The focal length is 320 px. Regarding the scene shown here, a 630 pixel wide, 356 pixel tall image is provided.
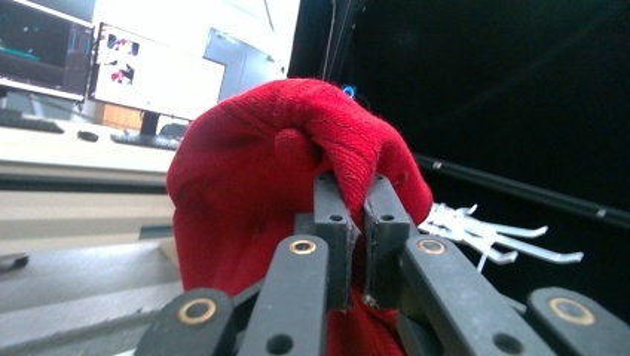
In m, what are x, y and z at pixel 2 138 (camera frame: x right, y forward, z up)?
(-1.091, 1.118, 0.138)

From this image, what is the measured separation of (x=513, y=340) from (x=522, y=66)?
1250 millimetres

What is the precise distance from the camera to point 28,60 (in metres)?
1.326

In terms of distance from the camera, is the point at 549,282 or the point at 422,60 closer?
the point at 549,282

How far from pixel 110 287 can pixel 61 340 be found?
0.372m

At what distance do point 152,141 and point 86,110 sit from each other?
0.352m

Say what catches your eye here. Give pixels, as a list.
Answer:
- hat [297,169]

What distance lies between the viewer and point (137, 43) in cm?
156.5

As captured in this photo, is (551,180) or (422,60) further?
(422,60)

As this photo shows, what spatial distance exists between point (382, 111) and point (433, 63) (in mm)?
277

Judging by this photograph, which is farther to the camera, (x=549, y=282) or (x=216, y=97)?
(x=216, y=97)

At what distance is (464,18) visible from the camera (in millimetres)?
1171

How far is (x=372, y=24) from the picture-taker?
144.0 centimetres

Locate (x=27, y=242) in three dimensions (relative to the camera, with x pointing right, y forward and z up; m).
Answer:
(-1.054, 1.172, -0.236)

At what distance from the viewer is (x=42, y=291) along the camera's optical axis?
4.724 ft

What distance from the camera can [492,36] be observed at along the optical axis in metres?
1.104

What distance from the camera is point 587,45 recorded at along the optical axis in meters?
0.936

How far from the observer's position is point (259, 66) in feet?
12.270
